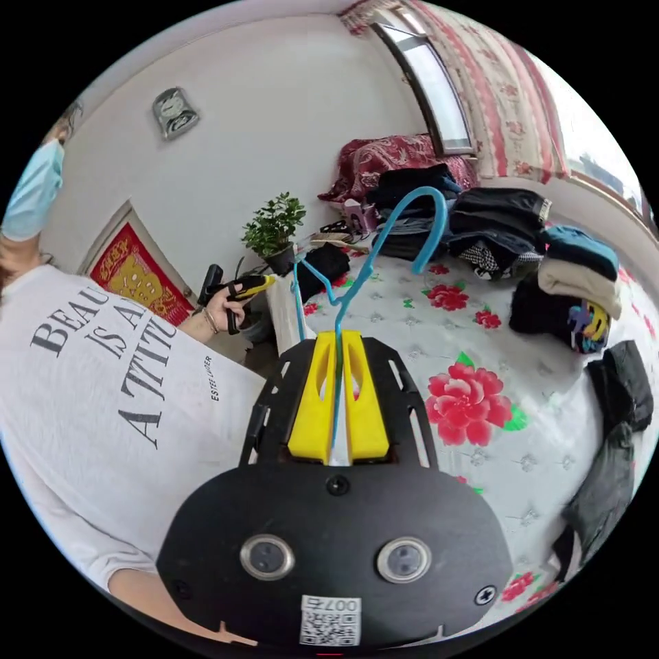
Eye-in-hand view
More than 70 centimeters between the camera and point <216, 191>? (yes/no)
Yes
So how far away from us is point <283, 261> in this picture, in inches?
Approximately 43.4 inches
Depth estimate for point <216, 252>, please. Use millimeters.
Approximately 1317 millimeters
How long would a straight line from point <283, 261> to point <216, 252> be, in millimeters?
Approximately 690 millimeters
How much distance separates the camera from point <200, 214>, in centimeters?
Approximately 110.5 centimeters
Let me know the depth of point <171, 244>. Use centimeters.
Approximately 113.4 centimeters
